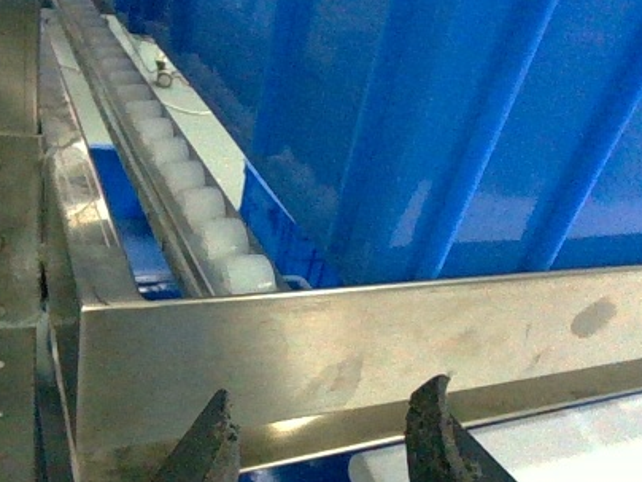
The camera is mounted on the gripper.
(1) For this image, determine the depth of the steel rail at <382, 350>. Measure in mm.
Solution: 263 millimetres
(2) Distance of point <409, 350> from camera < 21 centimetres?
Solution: no
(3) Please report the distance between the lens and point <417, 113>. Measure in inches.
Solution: 8.8 inches
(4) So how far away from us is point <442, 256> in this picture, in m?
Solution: 0.259 metres
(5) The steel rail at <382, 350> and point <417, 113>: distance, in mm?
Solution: 97 millimetres
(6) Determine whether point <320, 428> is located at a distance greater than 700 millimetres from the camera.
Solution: no
